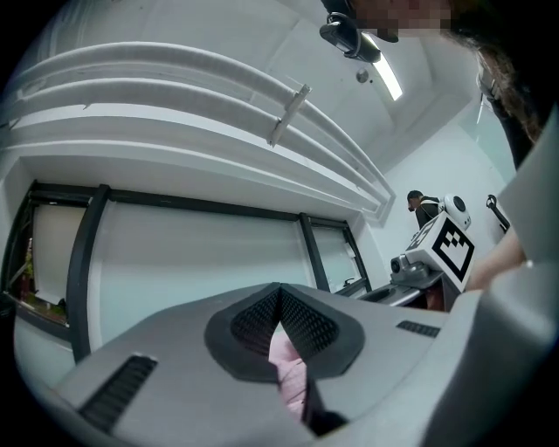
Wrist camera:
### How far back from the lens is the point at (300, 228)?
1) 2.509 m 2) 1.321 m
2

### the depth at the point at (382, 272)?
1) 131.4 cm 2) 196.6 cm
1

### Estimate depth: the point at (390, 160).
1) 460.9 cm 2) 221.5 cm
2

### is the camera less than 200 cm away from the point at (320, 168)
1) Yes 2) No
1

